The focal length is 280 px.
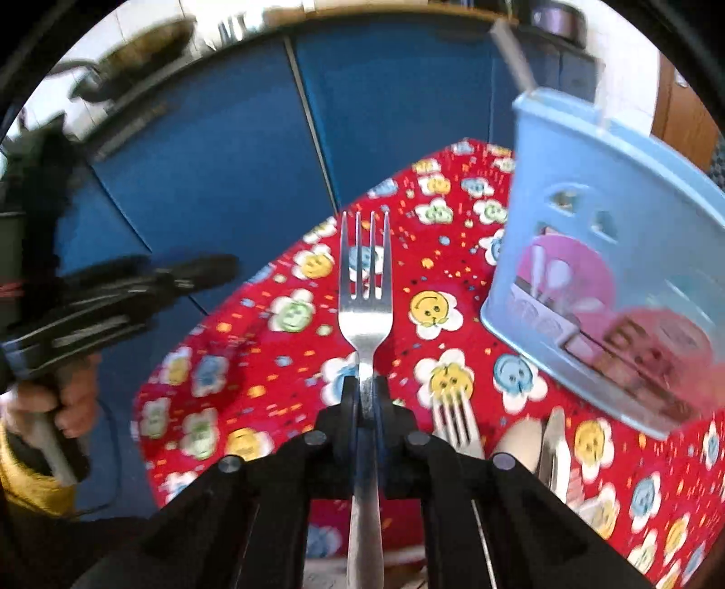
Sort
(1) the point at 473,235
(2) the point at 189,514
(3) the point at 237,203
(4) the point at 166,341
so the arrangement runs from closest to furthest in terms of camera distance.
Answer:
(2) the point at 189,514
(1) the point at 473,235
(3) the point at 237,203
(4) the point at 166,341

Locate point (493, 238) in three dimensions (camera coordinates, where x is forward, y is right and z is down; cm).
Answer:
(21.7, 11.3, -6.6)

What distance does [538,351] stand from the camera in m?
0.147

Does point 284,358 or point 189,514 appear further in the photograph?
point 284,358

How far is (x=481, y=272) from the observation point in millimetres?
202

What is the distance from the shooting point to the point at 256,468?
6.6 centimetres

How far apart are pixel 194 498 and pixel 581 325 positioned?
16.6cm

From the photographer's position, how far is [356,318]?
0.145 meters

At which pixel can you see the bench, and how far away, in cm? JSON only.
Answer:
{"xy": [217, 389], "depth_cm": 18.3}

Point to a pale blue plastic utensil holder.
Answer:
(606, 290)

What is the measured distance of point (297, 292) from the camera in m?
0.222

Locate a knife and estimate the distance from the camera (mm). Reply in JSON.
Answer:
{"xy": [555, 446], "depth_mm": 114}

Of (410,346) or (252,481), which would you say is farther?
(410,346)

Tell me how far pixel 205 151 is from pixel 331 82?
247mm

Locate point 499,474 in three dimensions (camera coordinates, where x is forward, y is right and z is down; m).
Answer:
(0.061, 0.037, 0.044)

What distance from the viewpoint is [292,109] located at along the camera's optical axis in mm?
373

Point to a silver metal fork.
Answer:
[365, 290]

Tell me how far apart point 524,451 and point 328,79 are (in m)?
0.557

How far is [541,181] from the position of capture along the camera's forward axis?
8.2 cm

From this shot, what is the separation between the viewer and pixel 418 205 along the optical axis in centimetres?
26.0

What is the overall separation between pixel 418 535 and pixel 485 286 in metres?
0.174
